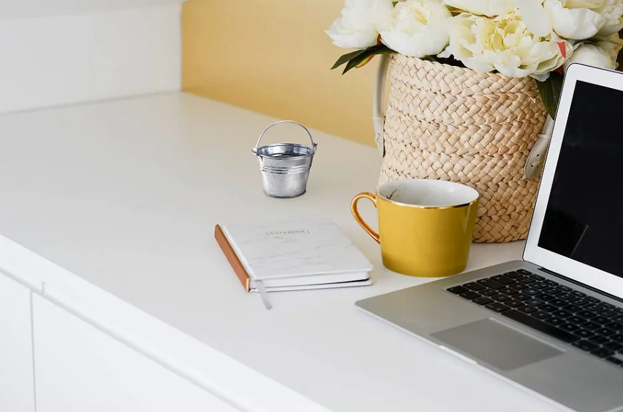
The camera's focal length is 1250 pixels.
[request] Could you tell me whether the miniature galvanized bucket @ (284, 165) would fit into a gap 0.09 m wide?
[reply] Yes
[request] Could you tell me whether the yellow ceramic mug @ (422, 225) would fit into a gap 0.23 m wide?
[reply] Yes
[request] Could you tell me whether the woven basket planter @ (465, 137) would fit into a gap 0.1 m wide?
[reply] No
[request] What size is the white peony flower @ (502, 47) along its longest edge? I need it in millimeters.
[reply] Approximately 113 mm
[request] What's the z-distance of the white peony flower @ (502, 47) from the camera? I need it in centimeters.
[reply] Approximately 122.2 cm
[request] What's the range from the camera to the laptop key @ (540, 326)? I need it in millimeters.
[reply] Approximately 1118 mm
